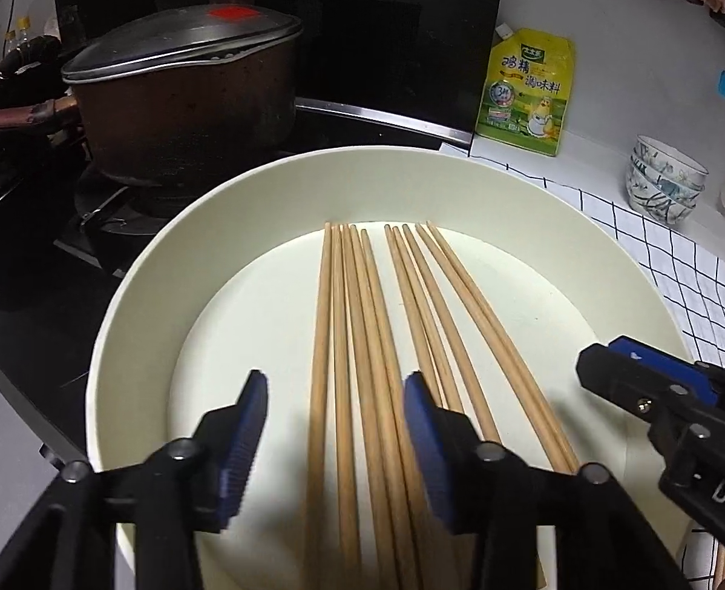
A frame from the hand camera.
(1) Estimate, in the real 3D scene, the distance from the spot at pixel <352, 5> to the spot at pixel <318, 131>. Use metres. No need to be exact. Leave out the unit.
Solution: 0.18
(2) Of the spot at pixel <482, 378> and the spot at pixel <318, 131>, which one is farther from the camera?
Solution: spot at pixel <318, 131>
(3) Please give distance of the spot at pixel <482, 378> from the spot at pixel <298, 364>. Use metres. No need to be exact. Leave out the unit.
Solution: 0.10
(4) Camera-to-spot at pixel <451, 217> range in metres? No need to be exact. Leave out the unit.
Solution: 0.26
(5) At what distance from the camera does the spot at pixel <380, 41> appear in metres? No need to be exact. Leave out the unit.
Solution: 0.39
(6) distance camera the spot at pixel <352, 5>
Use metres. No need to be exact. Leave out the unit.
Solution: 0.36
